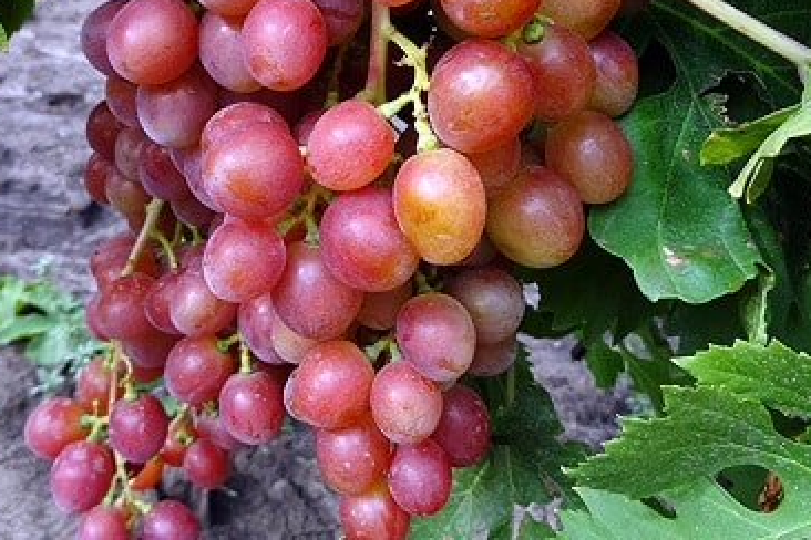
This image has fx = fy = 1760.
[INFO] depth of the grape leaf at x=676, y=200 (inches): 13.3
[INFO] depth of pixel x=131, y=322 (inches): 15.9
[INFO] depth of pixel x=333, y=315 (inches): 12.9
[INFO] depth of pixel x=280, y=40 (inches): 12.0
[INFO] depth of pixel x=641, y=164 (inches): 13.4
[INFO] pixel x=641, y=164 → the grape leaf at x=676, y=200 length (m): 0.010
